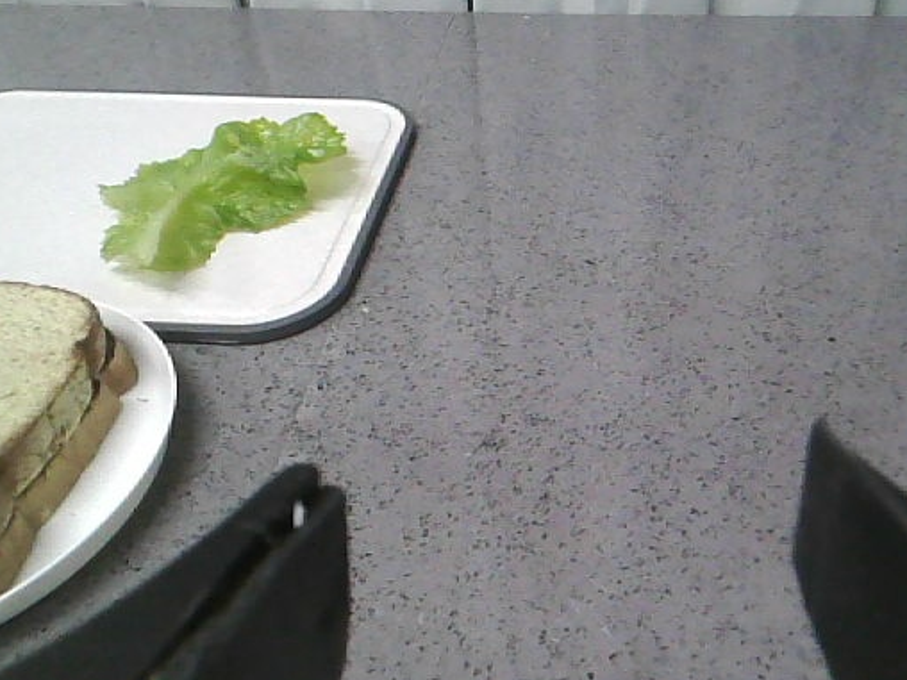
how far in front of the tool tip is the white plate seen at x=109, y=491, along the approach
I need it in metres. I'd say 0.186 m.
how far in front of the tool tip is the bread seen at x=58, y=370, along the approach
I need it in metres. I'd say 0.205 m.
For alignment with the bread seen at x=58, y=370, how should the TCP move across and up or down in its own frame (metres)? Move 0.192 m left and 0.080 m down.
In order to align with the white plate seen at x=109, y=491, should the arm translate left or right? The white plate seen at x=109, y=491? left.
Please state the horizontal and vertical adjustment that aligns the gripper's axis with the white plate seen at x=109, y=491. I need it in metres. You'd move 0.171 m left and 0.122 m down.
